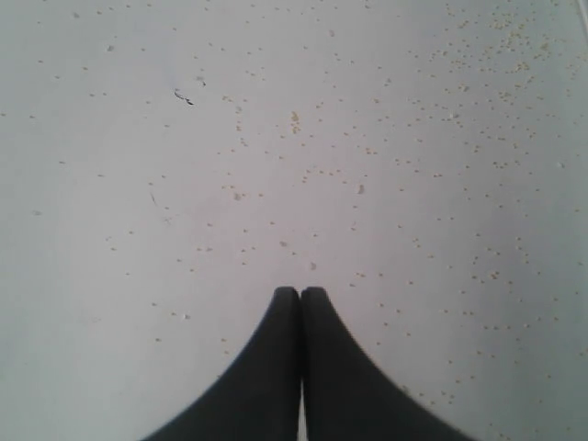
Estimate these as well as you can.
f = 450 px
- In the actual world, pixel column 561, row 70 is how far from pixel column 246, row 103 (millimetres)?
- approx. 220 millimetres
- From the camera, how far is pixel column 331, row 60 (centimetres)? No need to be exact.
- approx. 31 centimetres
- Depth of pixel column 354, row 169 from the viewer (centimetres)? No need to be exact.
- approx. 30 centimetres
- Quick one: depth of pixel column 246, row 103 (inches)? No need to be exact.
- approx. 12 inches
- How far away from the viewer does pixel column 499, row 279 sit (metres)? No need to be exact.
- approx. 0.29 metres
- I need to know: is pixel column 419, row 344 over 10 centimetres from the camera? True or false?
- true
